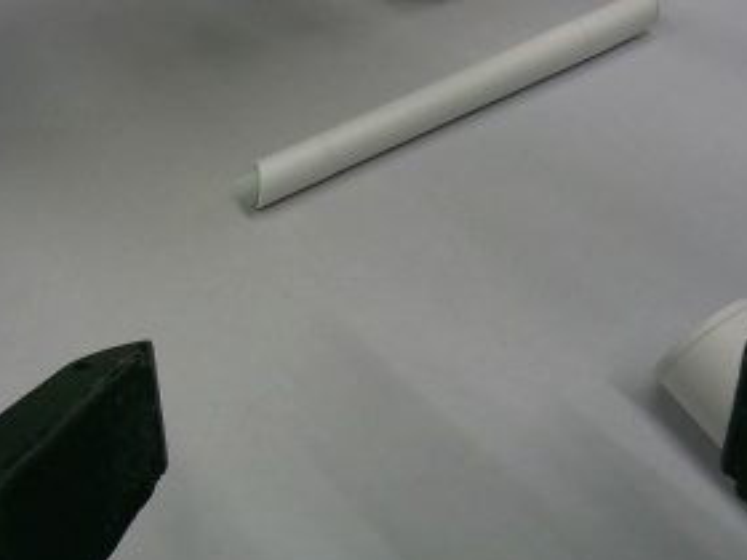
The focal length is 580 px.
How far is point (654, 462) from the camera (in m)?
0.123
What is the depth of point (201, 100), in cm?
20.5
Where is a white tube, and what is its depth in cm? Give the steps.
Location: (452, 102)
Opposite edges: (438, 80), (456, 119)
Apparent size = sqrt((456 - 438)**2 + (119 - 80)**2) = 43 px
Physical size ~ 1.3 cm
Distance = focal length * physical size / apparent size = 580 * 1.3 / 43 = 17.5 cm
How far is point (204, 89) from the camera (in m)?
0.207
